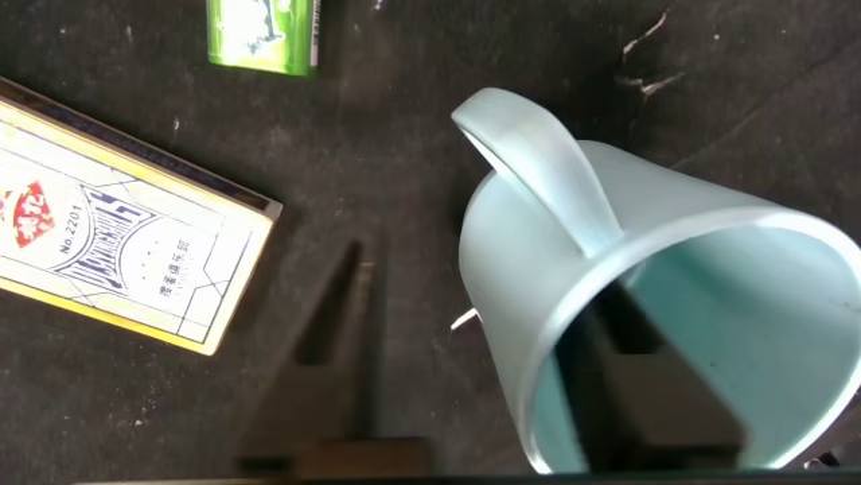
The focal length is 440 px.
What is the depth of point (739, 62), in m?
0.155
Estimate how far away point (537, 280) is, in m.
0.088
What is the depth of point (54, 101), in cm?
13.5
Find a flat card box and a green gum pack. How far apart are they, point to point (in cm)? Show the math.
Flat card box: at (108, 222), depth: about 13.7 cm
Green gum pack: at (265, 34), depth: about 12.0 cm
Offset across the image: about 7.6 cm
Depth offset = 13.7 - 12.0 = 1.7 cm
Distance = sqrt(offset across the image^2 + depth offset^2) = sqrt(7.6^2 + 1.7^2) = 7.8 cm
